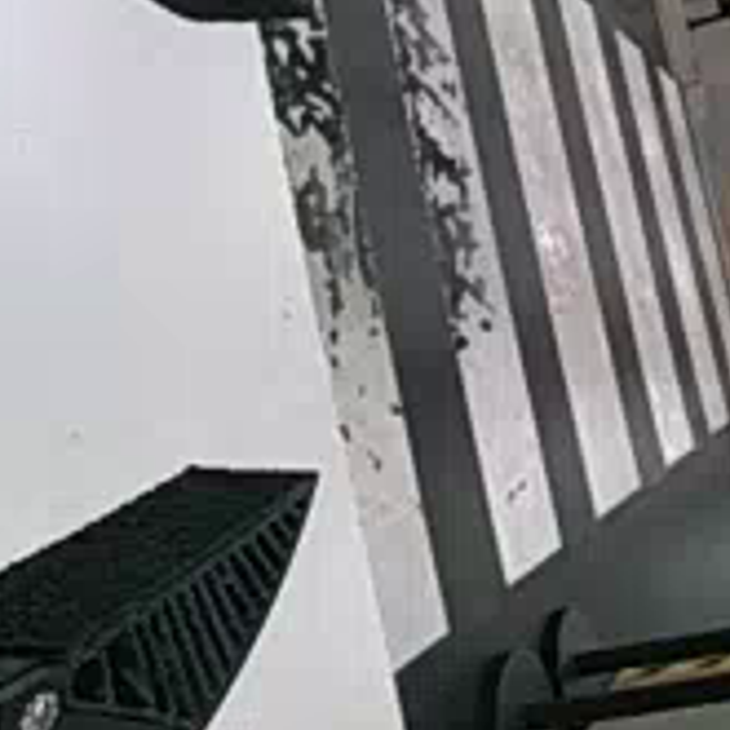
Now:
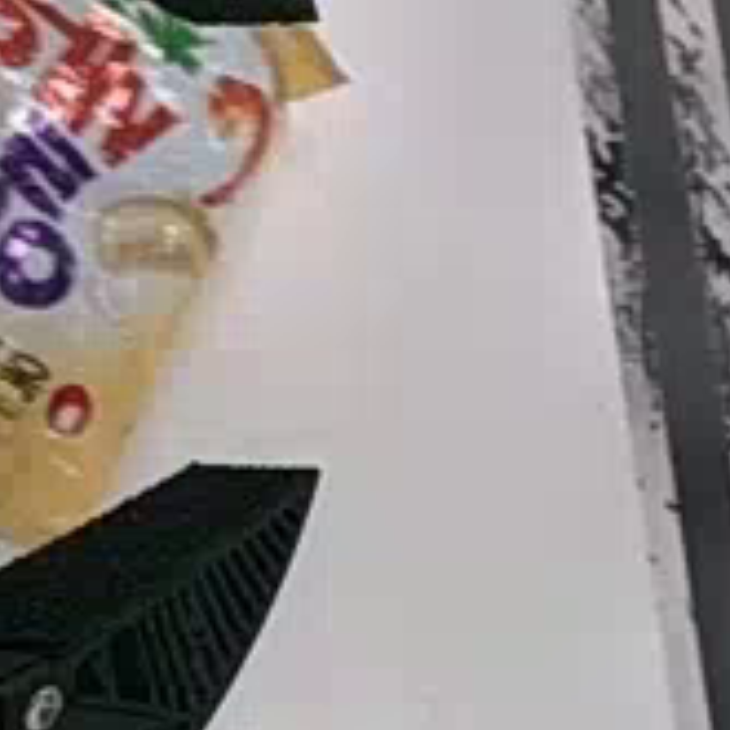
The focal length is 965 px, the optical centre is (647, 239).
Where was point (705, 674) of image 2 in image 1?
[438, 567]
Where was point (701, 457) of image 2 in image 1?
[425, 360]
